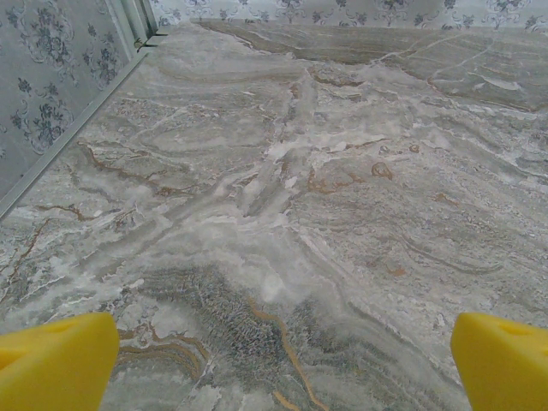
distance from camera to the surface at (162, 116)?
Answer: roughly 276 mm
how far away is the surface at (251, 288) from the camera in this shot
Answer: roughly 174 mm
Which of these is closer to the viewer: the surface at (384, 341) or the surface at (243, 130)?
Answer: the surface at (384, 341)
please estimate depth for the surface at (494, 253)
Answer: roughly 179 mm
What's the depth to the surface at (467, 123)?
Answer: roughly 250 mm
